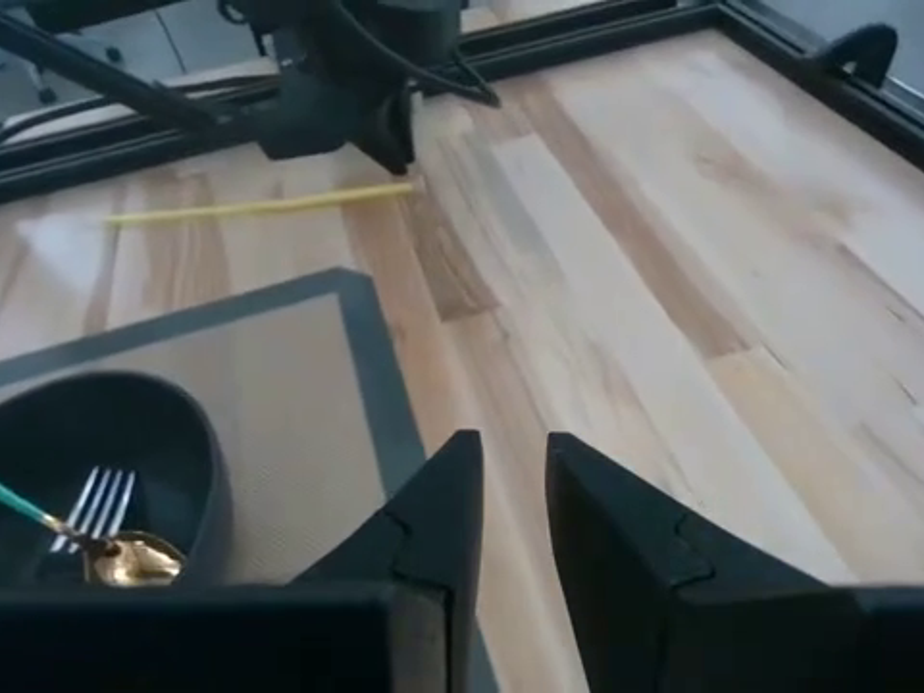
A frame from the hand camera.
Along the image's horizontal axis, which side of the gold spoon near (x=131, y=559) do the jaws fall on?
right
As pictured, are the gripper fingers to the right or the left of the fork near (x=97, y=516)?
right
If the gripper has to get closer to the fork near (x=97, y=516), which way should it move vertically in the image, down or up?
down
